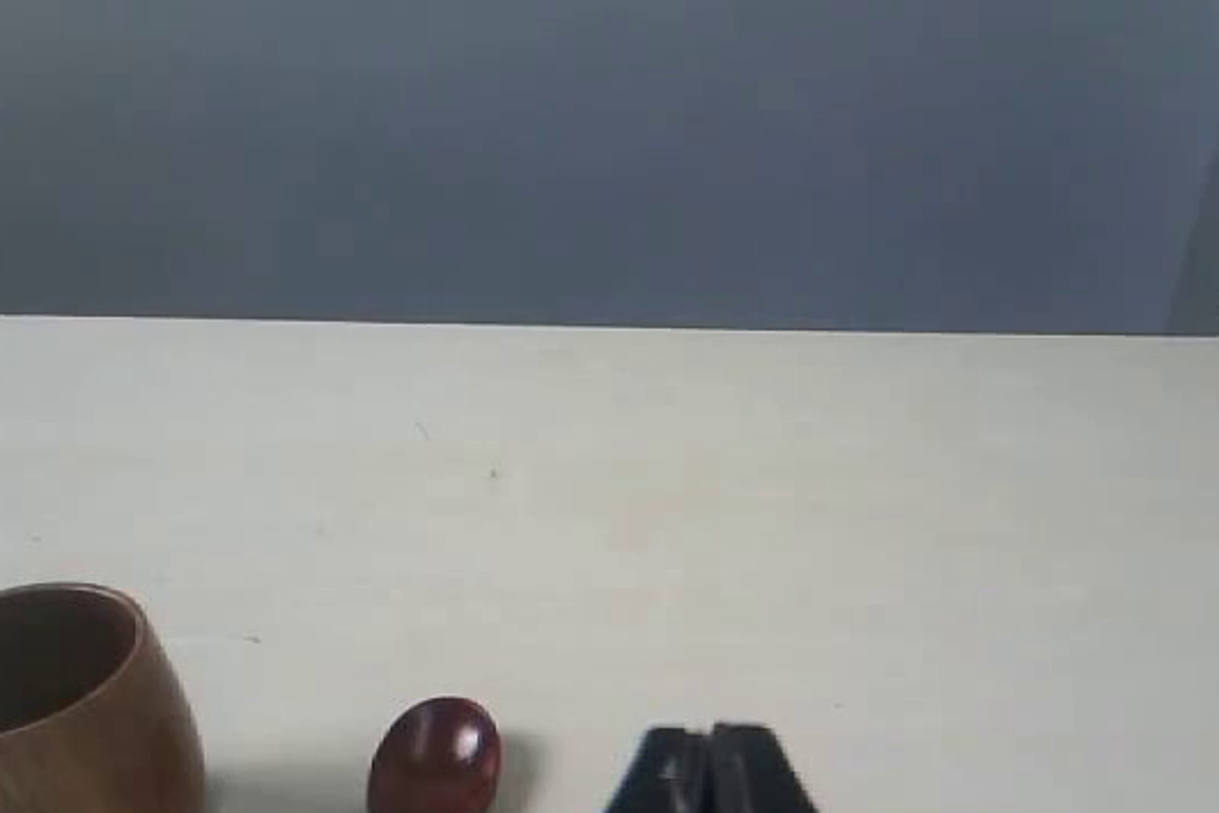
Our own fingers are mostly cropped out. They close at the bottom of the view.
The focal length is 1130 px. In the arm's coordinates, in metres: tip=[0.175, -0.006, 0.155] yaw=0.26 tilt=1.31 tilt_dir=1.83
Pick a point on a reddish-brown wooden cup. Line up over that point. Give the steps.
Reddish-brown wooden cup: pixel (76, 761)
Where the gripper would land: below the picture
Error right in the picture ≈ -0.154 m
Error up in the picture ≈ 0.116 m
Picture right, in the arm's axes = (cos(yaw), sin(yaw)) = (cos(0.26), sin(0.26)) = (0.966, 0.257)
Picture up, in the arm's axes = (-sin(yaw), cos(yaw)) = (-0.257, 0.966)
Move = error right * picture right + error up * picture up = -0.154 * (0.966, 0.257) + 0.116 * (-0.257, 0.966) = (-0.179, 0.072) m
New position = tip + move = (0.175, -0.006) + (-0.179, 0.072) = (-0.004, 0.066) m
Length of the move = sqrt((-0.179)^2 + 0.072^2) = 0.193 m
Lined up to begin with (within 0.02 m)? 0.193 >= 0.02, so no
